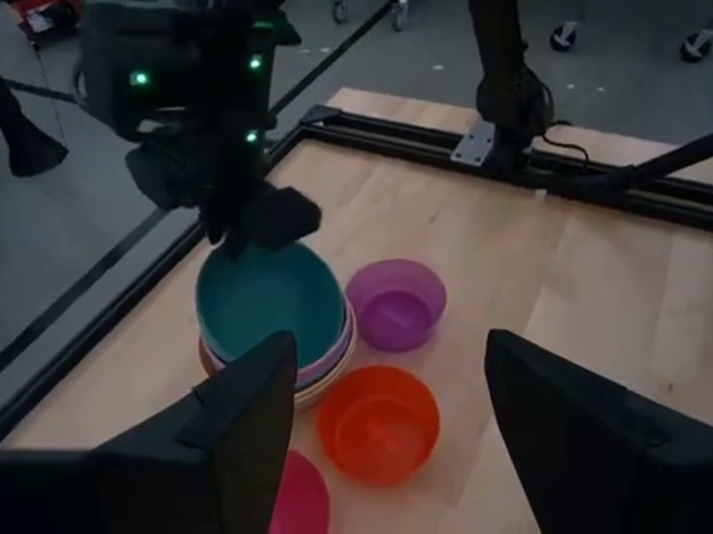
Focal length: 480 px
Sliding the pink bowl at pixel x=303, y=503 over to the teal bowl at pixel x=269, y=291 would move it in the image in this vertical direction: up.
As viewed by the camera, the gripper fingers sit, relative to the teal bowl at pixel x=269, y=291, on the right.
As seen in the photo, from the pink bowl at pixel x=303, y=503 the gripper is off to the right.
